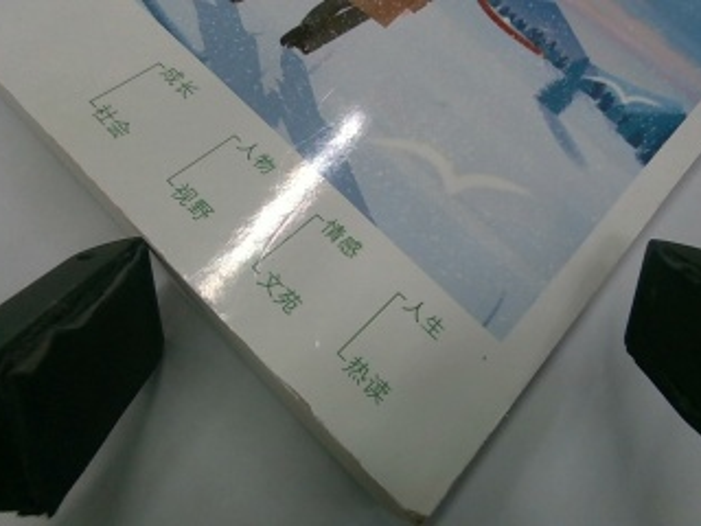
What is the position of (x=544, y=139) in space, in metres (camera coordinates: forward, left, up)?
(0.119, -0.049, 0.032)

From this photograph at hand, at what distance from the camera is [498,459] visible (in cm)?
9.8

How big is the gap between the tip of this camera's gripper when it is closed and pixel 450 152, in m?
0.031

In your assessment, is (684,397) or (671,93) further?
(671,93)

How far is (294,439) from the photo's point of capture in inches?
3.72

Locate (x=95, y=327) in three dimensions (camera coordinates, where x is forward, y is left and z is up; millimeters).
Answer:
(67, 35, -9)

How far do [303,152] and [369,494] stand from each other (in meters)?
0.074

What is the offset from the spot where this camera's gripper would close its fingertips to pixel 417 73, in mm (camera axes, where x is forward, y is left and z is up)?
(10, -4, 50)

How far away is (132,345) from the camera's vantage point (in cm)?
7.6

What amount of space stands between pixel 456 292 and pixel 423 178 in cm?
2.8

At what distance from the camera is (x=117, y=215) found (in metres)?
0.095

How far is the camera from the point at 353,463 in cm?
9.0

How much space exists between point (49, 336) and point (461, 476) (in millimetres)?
78

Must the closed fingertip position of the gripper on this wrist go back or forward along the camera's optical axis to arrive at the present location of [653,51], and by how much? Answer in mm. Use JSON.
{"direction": "forward", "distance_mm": 23}

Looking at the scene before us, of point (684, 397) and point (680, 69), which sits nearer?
point (684, 397)

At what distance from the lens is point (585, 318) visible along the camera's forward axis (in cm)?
11.0

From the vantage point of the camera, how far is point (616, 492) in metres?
0.098

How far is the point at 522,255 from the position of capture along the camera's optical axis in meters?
0.107

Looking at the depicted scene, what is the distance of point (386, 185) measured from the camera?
10.9 centimetres

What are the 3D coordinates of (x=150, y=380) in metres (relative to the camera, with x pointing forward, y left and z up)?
(0.095, 0.040, -0.023)

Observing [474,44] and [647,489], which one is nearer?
[647,489]

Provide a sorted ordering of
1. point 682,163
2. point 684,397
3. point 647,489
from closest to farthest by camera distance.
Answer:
point 684,397 → point 647,489 → point 682,163

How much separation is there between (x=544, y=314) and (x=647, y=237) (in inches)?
1.50

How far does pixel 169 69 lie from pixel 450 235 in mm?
76

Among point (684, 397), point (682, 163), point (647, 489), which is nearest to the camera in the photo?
point (684, 397)

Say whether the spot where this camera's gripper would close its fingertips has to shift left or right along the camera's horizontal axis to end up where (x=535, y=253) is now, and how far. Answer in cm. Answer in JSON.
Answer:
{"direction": "right", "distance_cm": 3.0}

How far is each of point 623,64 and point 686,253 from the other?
79 millimetres
